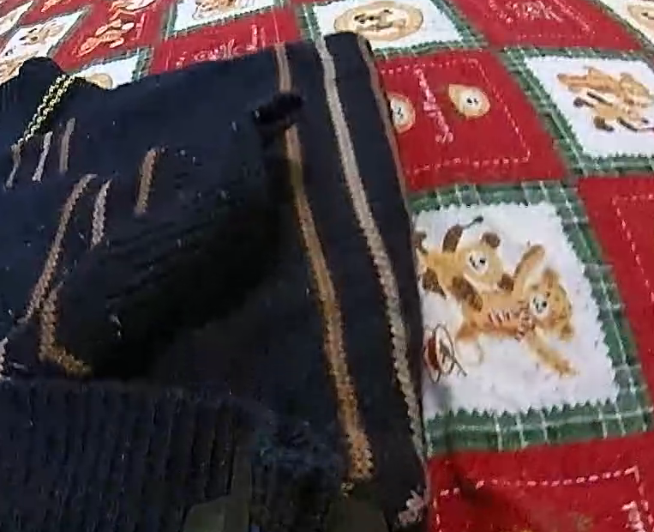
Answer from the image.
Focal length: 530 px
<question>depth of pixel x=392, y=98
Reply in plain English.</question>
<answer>Somewhere near 23.1 centimetres.</answer>
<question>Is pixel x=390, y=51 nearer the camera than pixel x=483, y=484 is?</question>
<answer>No</answer>
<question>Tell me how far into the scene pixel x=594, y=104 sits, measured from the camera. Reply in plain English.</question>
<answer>It's 21.2 centimetres away.</answer>
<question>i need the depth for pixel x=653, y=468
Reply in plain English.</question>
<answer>12.2 centimetres.</answer>
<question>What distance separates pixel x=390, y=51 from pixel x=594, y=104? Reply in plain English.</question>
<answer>It comes to 10.5 centimetres.</answer>
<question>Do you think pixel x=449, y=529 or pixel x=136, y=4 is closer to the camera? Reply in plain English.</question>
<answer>Closer: pixel x=449, y=529</answer>
